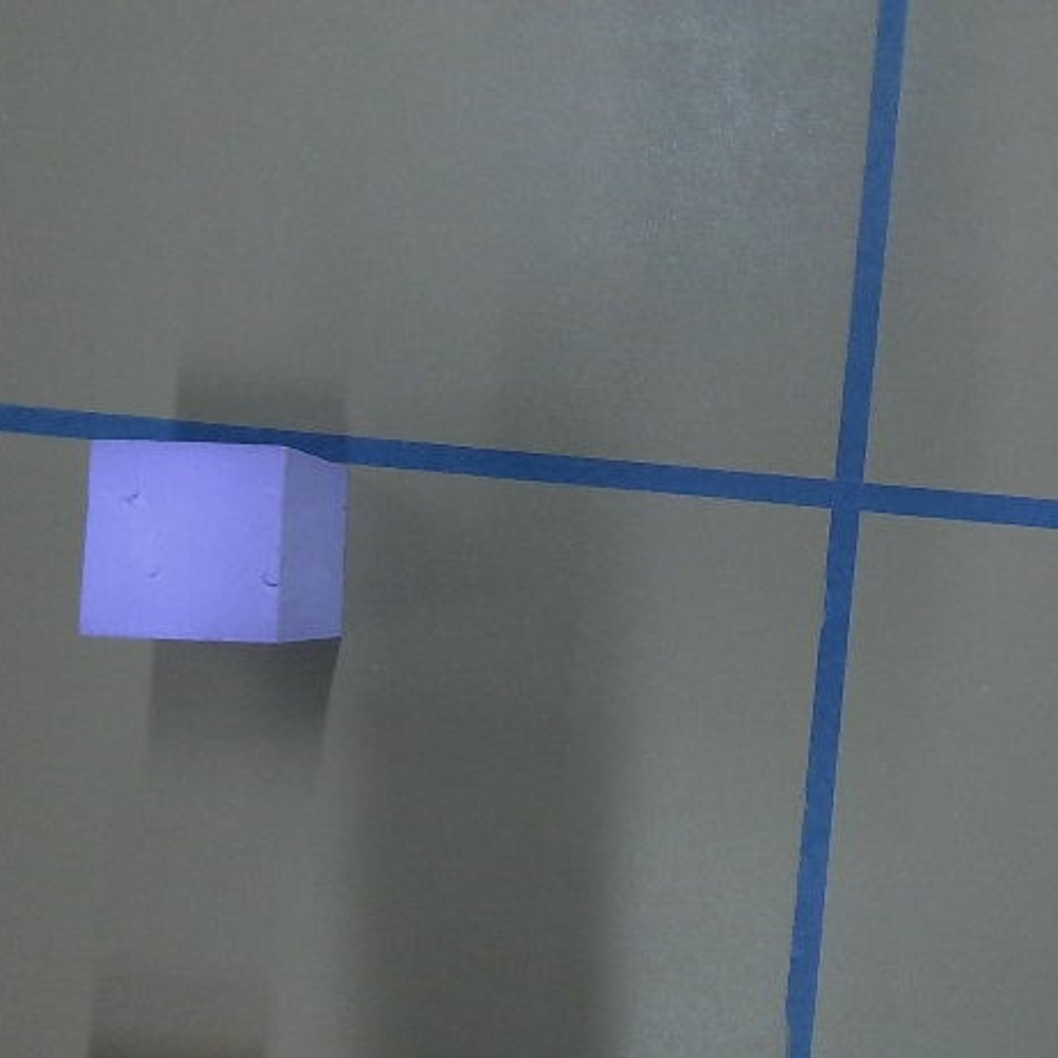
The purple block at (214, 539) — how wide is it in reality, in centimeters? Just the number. 7.9
